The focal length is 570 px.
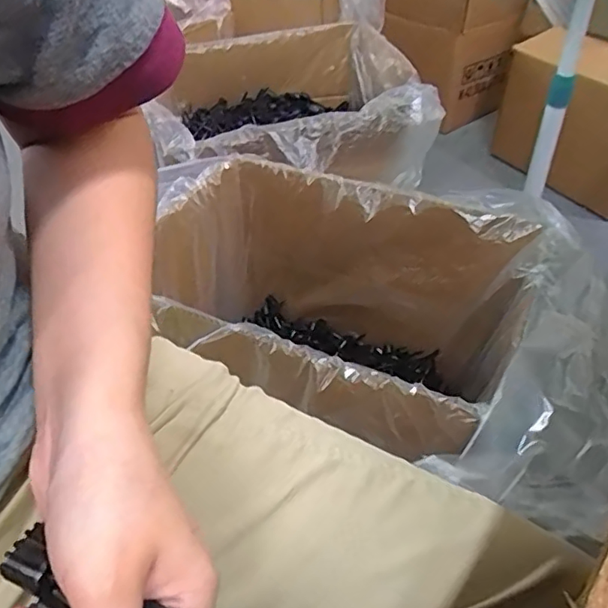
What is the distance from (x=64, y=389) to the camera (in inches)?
8.83

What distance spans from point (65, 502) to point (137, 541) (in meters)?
0.028

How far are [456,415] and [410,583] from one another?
0.643 ft

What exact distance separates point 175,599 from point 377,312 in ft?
2.162

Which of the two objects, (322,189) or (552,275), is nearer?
(552,275)

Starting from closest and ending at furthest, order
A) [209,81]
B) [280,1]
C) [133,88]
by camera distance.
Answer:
[133,88]
[209,81]
[280,1]

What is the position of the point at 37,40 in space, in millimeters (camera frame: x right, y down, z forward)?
(-104, -102, 220)

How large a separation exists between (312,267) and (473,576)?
61.1 centimetres

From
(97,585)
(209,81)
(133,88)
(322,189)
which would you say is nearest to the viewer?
(97,585)

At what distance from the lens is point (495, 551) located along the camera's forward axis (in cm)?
29.9

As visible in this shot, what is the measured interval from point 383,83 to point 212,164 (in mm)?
466

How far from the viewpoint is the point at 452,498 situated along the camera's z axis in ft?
1.064

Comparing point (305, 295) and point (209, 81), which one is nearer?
point (305, 295)

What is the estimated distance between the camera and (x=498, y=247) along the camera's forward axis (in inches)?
25.40

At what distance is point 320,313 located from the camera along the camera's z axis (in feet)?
2.935

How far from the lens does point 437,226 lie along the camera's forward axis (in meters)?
0.670

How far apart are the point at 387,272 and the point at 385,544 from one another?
52.6 cm

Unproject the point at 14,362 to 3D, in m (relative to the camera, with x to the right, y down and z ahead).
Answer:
(-0.139, 0.028, 0.273)

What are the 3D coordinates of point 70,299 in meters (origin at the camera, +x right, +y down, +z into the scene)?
(-0.104, -0.002, 0.253)

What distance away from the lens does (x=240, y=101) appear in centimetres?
120.6

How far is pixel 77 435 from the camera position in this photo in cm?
20.5

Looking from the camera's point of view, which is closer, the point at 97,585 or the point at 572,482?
the point at 97,585

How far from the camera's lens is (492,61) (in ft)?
5.058
